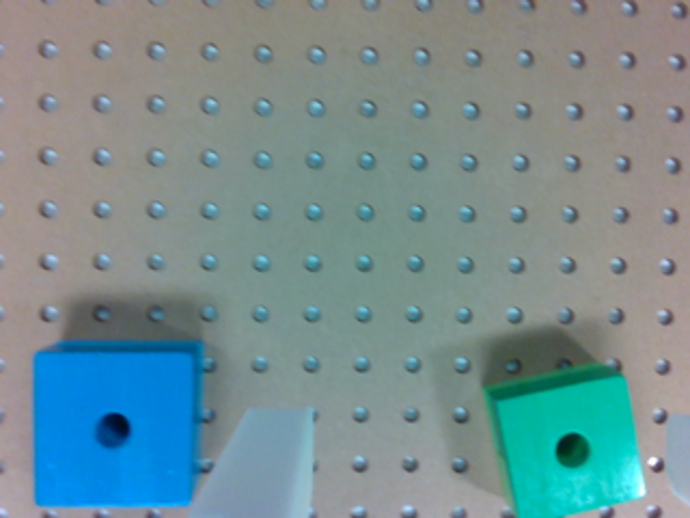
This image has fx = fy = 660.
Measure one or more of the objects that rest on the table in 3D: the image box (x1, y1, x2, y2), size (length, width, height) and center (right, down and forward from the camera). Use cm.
1. blue block: [34, 341, 203, 507], [7.2, 7.0, 3.1], [-10.2, 7.4, 31.1] cm

